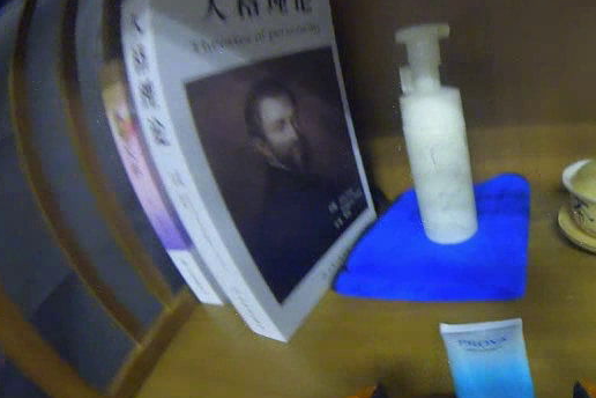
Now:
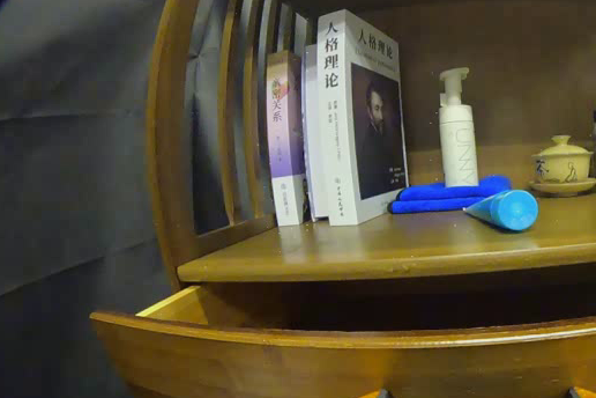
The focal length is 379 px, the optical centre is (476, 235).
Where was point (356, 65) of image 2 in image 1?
[201, 79]
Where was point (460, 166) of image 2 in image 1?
[442, 204]
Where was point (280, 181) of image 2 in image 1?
[178, 255]
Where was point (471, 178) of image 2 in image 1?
[462, 225]
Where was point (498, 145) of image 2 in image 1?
[516, 125]
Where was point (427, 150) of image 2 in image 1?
[401, 140]
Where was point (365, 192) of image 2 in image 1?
[284, 292]
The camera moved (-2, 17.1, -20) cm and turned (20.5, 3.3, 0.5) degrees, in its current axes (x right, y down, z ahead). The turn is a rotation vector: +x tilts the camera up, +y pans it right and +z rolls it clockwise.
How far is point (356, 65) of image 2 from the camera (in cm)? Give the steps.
Match in image 1: (201, 79)
Lens distortion: too large to triangulate
Depth by eye ≈ 35.5 cm
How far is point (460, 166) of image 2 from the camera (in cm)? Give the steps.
Match in image 1: (442, 204)
Lens distortion: too large to triangulate
Depth by eye ≈ 46.1 cm
